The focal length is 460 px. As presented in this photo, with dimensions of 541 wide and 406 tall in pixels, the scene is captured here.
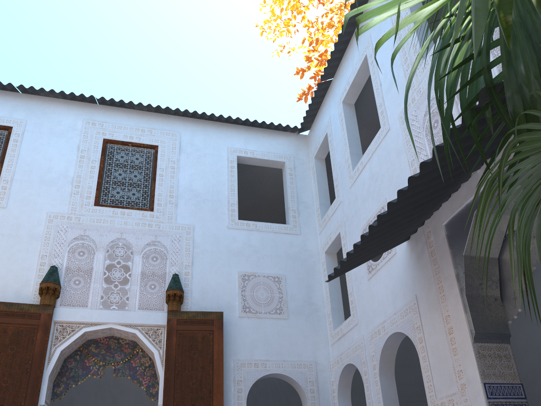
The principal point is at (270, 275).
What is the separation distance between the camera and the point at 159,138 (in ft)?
19.0

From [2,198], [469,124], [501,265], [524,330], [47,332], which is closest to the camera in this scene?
[469,124]

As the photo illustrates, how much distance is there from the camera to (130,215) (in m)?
5.21

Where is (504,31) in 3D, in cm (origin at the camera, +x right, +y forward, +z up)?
(55, 108, 57)

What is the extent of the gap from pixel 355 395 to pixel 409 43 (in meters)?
5.25

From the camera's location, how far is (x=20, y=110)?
5.47 meters

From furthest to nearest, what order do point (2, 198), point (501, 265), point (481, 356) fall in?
point (2, 198) > point (501, 265) > point (481, 356)

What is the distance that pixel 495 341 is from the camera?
9.46 ft

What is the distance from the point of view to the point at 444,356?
3.13 metres

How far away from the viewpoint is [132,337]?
4.81 metres

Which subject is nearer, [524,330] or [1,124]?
[1,124]

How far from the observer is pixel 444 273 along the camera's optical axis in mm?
3151

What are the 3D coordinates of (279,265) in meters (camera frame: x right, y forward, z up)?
(0.11, 5.42, 0.12)

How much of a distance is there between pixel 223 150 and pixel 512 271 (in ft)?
15.9

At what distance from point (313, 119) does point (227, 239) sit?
2.22 meters

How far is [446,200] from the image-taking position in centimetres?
315

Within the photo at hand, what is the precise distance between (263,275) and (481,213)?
3800 millimetres

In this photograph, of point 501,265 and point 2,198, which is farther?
point 2,198

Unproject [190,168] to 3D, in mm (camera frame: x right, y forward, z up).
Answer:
(-981, 5708, 1322)

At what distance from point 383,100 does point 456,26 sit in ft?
11.8

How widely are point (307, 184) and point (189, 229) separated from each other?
1.71 m

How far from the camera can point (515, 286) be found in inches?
115
